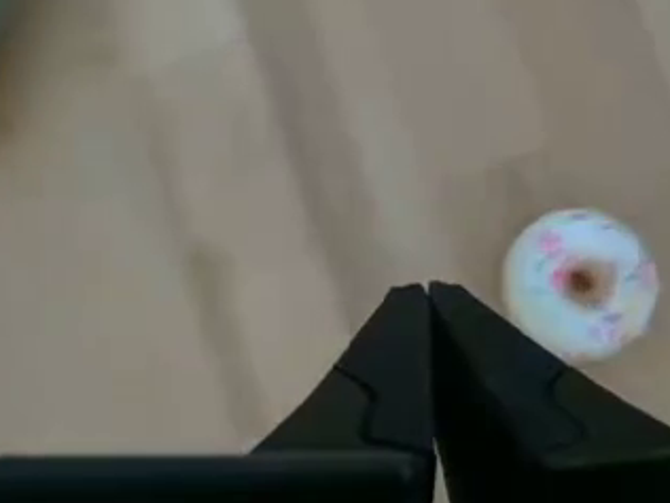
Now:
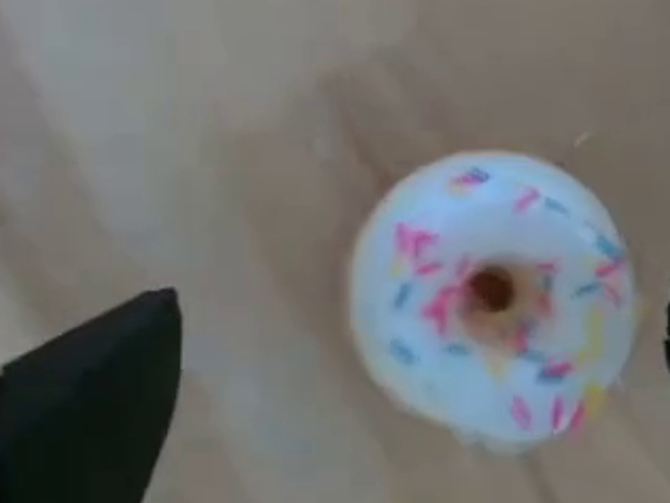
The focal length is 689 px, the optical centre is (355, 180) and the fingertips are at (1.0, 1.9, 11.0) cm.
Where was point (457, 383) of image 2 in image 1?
[562, 319]
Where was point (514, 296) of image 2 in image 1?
[593, 284]
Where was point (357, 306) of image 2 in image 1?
[511, 284]
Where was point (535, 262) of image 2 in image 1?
[607, 261]
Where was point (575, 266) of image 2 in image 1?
[627, 264]
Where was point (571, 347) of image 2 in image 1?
[621, 306]
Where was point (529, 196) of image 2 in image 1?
[607, 227]
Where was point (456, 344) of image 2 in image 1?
[565, 301]
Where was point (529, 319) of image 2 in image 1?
[600, 295]
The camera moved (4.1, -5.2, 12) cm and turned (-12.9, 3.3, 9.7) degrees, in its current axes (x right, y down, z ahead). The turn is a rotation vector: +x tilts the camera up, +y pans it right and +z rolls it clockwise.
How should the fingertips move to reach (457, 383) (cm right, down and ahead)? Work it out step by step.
Same point in image 1: (562, 319)
Lens distortion: small
Without the rotation = (562, 319) rotated by (12.9, -3.3, -9.7) degrees = (524, 129)
Shift in y = 129 - 383 = -254 px
Pixels from centre = 129 - 180 = -51 px
Depth = (focal length * move down - pixels from centre * move ahead) / shift = (689 * (-5.2) - (-51) * 12) / (-254) = (-3582.8 - (-612)) / (-254) = -2970.8 / (-254) = 11.7 cm
Right of the camera = (x - centre x) * depth / focal length = (457 - 355) * 11.7 / 689 = 1.7 cm
Down from the camera = (y - centre y) * depth / focal length = (383 - 180) * 11.7 / 689 = 3.4 cm
From the fingertips = (right, down, depth) - fingertips = (1.7, 3.4, 11.7) - (1.0, 1.9, 11.0) = (0.7, 1.5, 0.7) cm
Would the fingertips close on that exact spot? maybe
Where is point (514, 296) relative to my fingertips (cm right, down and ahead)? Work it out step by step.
Same point in image 1: (593, 284)
Lens distortion: small
Without the rotation = (593, 284) rotated by (12.9, -3.3, -9.7) degrees = (550, 91)
Shift in y = 91 - 296 = -205 px
Pixels from centre = 91 - 180 = -89 px
Depth = (focal length * move down - pixels from centre * move ahead) / shift = (689 * (-5.2) - (-89) * 12) / (-205) = (-3582.8 - (-1068)) / (-205) = -2514.8 / (-205) = 12.3 cm
Right of the camera = (x - centre x) * depth / focal length = (514 - 355) * 12.3 / 689 = 2.8 cm
Down from the camera = (y - centre y) * depth / focal length = (296 - 180) * 12.3 / 689 = 2.1 cm
From the fingertips = (right, down, depth) - fingertips = (2.8, 2.1, 12.3) - (1.0, 1.9, 11.0) = (1.8, 0.2, 1.3) cm
Would the fingertips close on that exact spot? maybe
